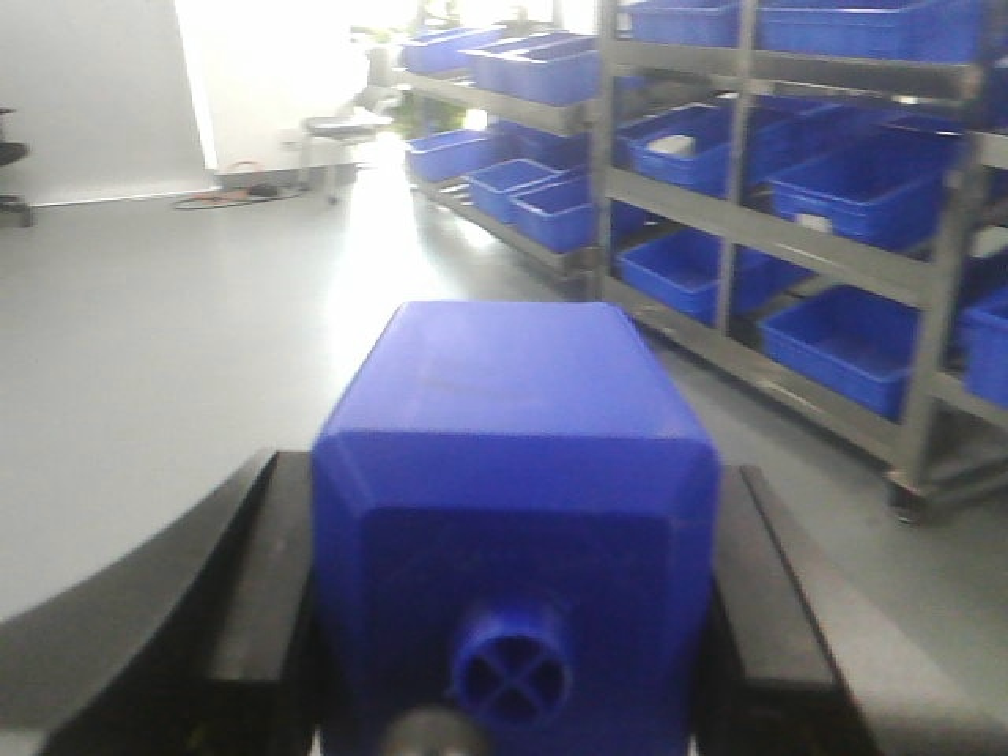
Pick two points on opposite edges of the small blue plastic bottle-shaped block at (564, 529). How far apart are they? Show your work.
Physical size ≈ 4.1 cm
Edges: (315, 529), (712, 529)
Size in pixels = 712 − 315 = 397 px
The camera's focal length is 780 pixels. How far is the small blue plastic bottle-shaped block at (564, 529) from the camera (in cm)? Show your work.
Depth = focal length × physical size / size in pixels = 780 × 4.1 / 397 = 8.1 cm
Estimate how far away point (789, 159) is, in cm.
199.0
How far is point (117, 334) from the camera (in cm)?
287.1
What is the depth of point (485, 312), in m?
0.120
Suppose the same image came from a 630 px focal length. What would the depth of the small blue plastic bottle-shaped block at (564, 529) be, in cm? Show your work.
Depth = focal length × physical size / size in pixels = 630 × 4.1 / 397 = 6.5 cm
